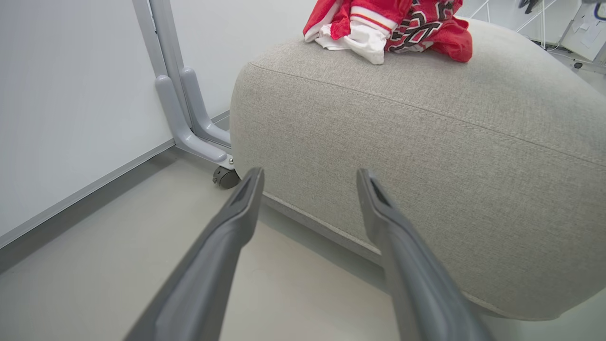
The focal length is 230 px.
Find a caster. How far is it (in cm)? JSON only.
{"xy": [226, 176], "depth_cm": 56.1}
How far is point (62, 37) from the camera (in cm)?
34.6
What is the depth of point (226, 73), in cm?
68.7
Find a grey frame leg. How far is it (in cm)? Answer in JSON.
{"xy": [172, 111], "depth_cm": 55.9}
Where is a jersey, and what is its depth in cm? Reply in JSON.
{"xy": [416, 28], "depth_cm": 27.8}
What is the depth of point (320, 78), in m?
0.296
